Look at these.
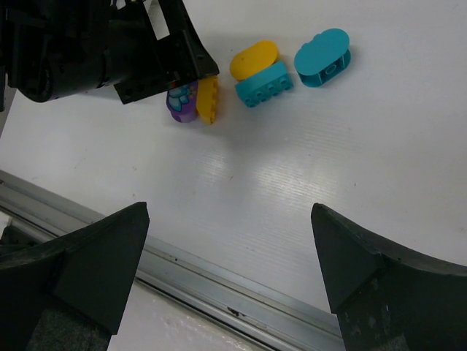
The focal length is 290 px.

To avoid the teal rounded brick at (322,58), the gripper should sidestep left.
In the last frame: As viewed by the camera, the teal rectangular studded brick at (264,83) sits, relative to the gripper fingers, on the right.
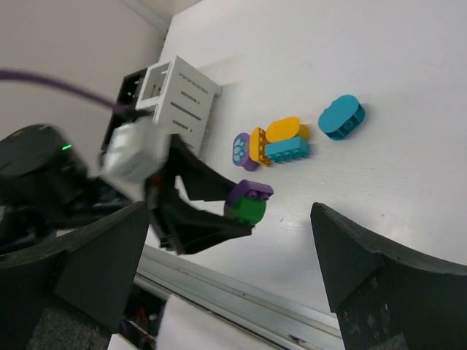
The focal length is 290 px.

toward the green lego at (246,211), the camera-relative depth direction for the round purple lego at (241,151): closer
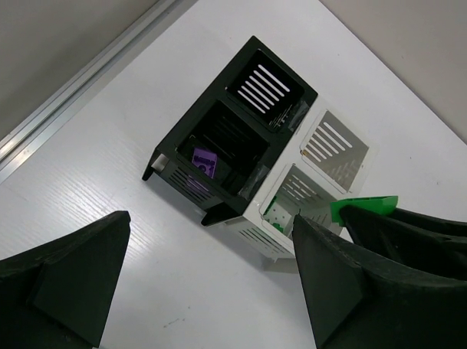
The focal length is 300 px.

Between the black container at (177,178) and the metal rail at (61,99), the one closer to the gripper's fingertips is the black container.
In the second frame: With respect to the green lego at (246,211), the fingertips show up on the left side of the frame.
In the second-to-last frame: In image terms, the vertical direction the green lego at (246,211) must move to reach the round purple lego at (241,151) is up.
